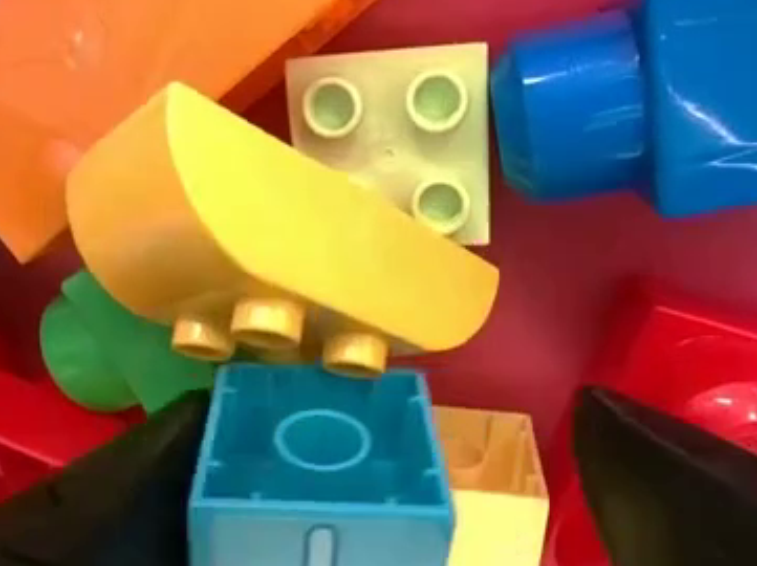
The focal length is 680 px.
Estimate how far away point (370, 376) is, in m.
0.104
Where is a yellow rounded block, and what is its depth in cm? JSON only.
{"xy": [229, 233], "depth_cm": 8.3}
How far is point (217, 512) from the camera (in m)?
0.083
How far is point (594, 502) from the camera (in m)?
0.099
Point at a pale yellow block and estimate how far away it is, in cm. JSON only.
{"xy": [500, 491], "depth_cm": 11.8}
